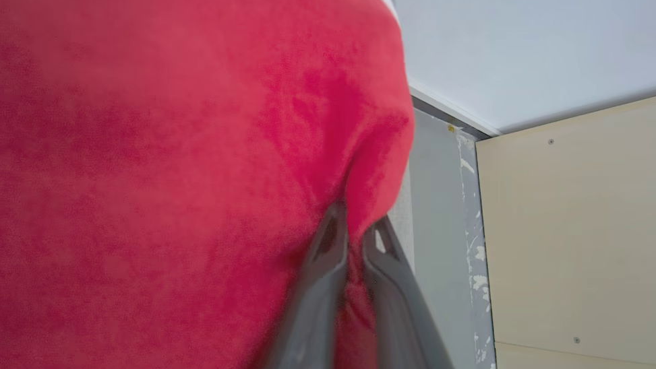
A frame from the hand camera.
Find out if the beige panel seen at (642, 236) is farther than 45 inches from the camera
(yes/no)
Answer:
no
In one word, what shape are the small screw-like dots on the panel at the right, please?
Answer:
Round
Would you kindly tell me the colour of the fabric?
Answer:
Pinkish red
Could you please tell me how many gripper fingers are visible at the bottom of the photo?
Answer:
Two gripper fingers
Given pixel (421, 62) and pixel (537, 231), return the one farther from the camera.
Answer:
pixel (537, 231)
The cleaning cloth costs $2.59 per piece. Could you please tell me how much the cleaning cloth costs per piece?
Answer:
The cleaning cloth costs $2.59 per piece.
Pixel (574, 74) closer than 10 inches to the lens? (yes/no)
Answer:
no
